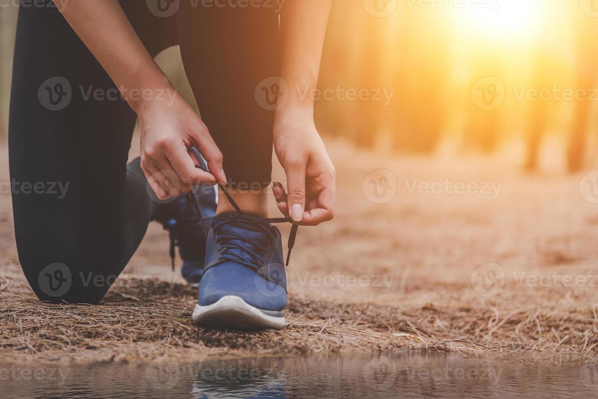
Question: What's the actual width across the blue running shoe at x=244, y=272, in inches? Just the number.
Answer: 3.6

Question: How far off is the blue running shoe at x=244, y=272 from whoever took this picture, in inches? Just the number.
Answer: 31.5

